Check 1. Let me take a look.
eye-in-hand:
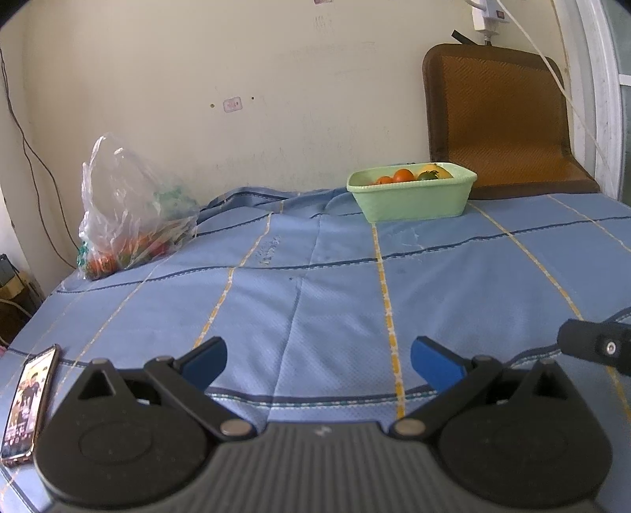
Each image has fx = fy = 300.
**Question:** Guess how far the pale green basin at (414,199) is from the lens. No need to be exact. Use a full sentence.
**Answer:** The pale green basin at (414,199) appears at a camera distance of 13 inches.

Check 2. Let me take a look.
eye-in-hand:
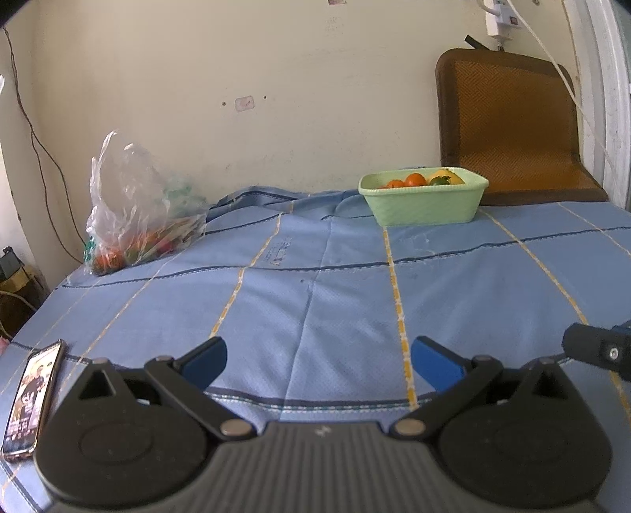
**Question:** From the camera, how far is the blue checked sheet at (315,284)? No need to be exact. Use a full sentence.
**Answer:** Relative to the camera, the blue checked sheet at (315,284) sits at a depth of 11 inches.

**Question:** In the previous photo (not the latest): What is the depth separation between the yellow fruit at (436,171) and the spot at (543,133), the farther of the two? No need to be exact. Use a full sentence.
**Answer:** From the camera, the spot at (543,133) is more distant than the yellow fruit at (436,171) by 4 inches.

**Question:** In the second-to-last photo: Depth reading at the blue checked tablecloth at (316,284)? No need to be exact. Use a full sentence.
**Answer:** Relative to the camera, the blue checked tablecloth at (316,284) sits at a depth of 10 inches.

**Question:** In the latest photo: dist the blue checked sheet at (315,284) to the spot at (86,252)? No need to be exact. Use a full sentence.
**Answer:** Measured point to point, the blue checked sheet at (315,284) and the spot at (86,252) are 17 inches apart.

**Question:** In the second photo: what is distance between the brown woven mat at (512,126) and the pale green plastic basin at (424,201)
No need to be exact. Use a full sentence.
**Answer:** The 3D distance between the brown woven mat at (512,126) and the pale green plastic basin at (424,201) comes to 13 inches.

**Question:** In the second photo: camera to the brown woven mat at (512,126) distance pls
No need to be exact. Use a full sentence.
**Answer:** In camera coordinates, the brown woven mat at (512,126) has a depth of 17 inches.

